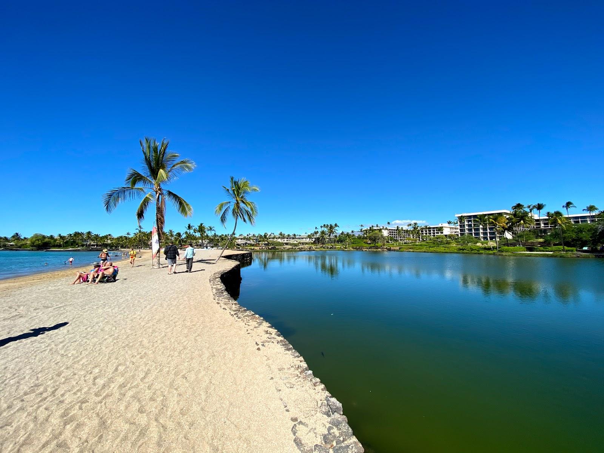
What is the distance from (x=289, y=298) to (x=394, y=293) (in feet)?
20.2

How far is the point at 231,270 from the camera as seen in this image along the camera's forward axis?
17062 mm

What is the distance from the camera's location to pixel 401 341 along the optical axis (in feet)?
24.6

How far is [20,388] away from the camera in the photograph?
11.7 ft

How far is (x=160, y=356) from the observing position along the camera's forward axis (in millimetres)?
4691

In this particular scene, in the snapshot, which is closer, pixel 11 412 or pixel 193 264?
pixel 11 412

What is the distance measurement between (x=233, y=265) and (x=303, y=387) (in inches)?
710

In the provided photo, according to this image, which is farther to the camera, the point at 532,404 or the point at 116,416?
the point at 532,404

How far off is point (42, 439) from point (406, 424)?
4.88 metres

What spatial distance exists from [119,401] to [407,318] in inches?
361

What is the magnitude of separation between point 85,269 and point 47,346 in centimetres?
2164

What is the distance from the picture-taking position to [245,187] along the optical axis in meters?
24.0

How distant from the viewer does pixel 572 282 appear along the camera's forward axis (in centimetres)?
1789

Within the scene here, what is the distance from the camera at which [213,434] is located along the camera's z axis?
2.86 meters

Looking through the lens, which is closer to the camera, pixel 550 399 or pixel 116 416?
pixel 116 416

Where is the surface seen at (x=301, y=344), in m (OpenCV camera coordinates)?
(-0.01, 3.48, 7.30)

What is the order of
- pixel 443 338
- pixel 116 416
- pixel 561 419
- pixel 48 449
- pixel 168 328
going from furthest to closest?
pixel 443 338 > pixel 168 328 > pixel 561 419 > pixel 116 416 > pixel 48 449

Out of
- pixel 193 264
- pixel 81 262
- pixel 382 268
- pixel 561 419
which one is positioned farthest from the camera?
pixel 81 262

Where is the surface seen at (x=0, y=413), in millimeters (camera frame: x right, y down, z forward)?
(-3742, 2320, 3078)

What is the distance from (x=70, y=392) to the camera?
3518 mm

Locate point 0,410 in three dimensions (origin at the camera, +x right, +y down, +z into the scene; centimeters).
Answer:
(-380, 233, 313)

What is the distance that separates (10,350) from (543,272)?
112 feet

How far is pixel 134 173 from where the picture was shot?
1653 cm
